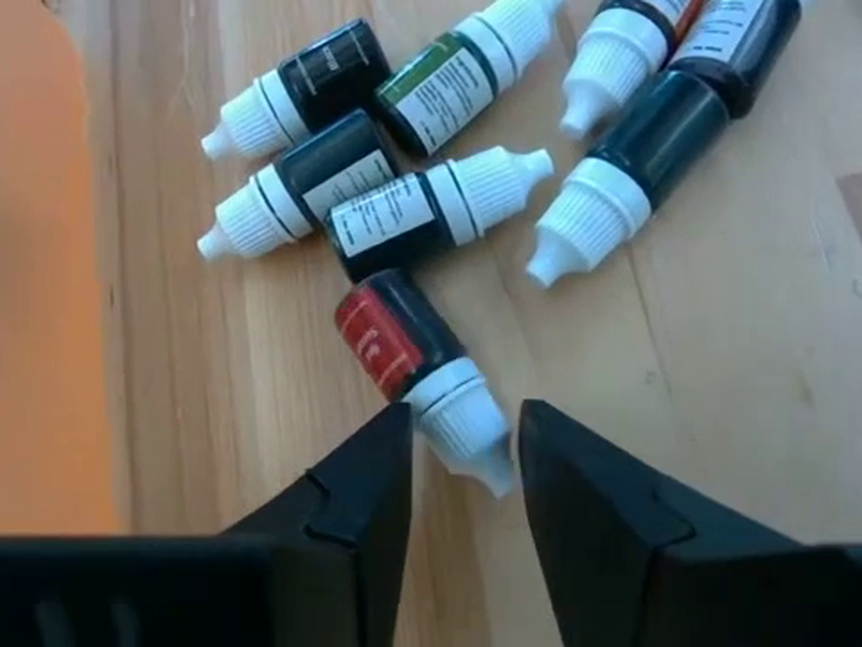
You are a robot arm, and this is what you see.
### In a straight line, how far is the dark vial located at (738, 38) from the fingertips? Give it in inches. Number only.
3.6

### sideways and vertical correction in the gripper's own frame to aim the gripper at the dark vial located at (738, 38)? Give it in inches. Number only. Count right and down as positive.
(2.0, -2.8)

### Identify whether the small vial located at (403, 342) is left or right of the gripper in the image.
left

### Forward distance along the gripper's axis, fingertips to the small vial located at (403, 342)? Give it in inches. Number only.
0.2

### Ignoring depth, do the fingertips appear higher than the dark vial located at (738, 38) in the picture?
no

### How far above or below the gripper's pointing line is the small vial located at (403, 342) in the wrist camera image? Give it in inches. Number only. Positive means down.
-0.6

